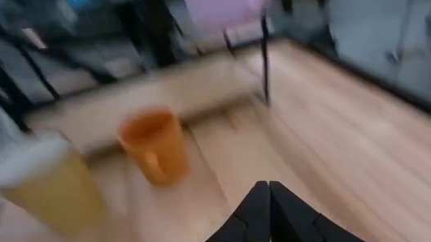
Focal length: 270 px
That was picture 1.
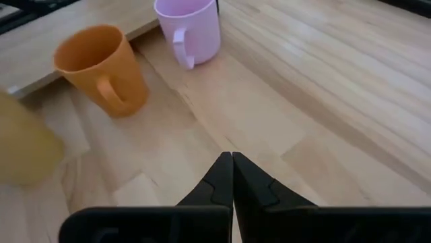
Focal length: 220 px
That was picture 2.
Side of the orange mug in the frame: left.
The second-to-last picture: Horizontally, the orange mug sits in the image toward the left.
